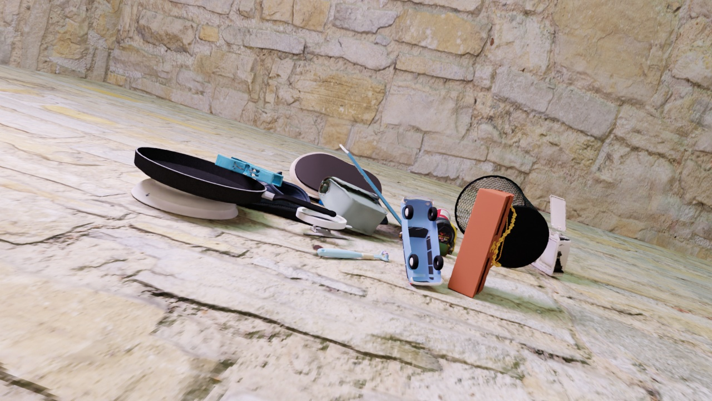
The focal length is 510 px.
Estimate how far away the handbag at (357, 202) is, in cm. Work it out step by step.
Edges: (318, 189), (386, 218)
True span across the view: about 15.0 cm
Span in pixels = sqrt((386 - 318)^2 + (218 - 189)^2) = 74 px
Depth = focal length * true span / span in pixels = 510 * 15.0 / 74 = 103.4 cm
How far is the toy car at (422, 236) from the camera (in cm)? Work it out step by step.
Edges: (416, 197), (427, 285)
True span across the view: about 14.4 cm
Span in pixels = sqrt((427 - 416)^2 + (285 - 197)^2) = 89 px
Depth = focal length * true span / span in pixels = 510 * 14.4 / 89 = 82.5 cm
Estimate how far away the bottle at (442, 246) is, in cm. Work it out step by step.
Edges: (399, 232), (450, 253)
True span across the view: about 11.5 cm
Span in pixels = sqrt((450 - 399)^2 + (253 - 232)^2) = 55 px
Depth = focal length * true span / span in pixels = 510 * 11.5 / 55 = 106.6 cm
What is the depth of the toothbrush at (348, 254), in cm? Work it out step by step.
Edges: (316, 253), (389, 256)
True span across the view: about 12.1 cm
Span in pixels = sqrt((389 - 316)^2 + (256 - 253)^2) = 73 px
Depth = focal length * true span / span in pixels = 510 * 12.1 / 73 = 84.5 cm
